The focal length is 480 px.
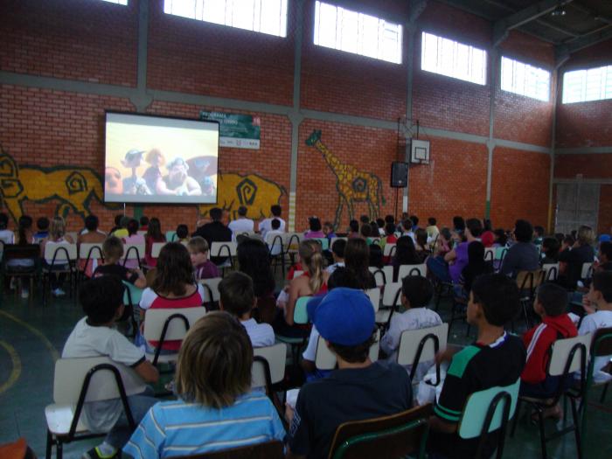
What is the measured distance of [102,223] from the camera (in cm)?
853

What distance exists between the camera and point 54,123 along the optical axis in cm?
794

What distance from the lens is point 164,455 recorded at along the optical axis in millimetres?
1438

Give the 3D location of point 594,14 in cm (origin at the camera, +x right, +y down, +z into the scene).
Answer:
(797, -595, 1337)

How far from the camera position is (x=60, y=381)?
6.76ft

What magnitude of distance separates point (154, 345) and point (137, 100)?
21.4 feet

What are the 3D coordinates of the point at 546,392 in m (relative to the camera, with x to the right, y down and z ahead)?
(1.42, 0.96, 2.85)

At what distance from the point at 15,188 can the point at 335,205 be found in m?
6.45

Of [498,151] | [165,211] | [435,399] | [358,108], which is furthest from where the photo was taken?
[498,151]

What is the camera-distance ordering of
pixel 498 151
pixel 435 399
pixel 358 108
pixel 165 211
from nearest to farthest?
pixel 435 399
pixel 165 211
pixel 358 108
pixel 498 151

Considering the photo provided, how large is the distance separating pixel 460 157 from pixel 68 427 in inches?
509

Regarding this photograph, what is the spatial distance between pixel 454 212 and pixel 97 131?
31.0 ft

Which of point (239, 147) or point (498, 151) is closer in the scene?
point (239, 147)

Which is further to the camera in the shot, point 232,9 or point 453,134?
point 453,134

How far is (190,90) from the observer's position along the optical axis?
9.13 meters

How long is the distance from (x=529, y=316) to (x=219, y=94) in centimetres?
680

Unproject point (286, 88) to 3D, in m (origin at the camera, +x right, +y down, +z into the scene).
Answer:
(-0.42, -3.00, 10.30)

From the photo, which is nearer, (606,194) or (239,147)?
(239,147)

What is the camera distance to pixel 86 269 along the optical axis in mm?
5949

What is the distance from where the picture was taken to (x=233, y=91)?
31.6 feet

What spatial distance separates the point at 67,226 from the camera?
324 inches

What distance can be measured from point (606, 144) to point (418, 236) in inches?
436

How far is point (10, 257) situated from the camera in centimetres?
575
